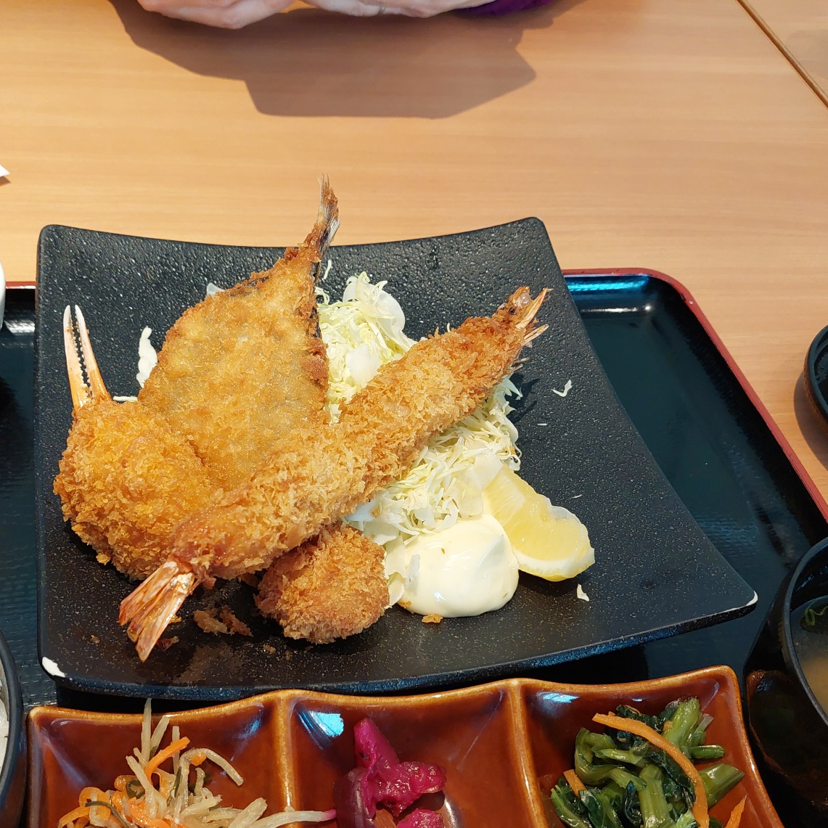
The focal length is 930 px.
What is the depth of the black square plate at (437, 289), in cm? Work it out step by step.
Edges: (40, 611), (756, 597)
Actual size ≈ 27.4 cm
Size in pixels = √((756 − 40)² + (611 − 597)²) = 716 px
Depth = focal length × actual size / size in pixels = 930 × 27.4 / 716 = 35.6 cm
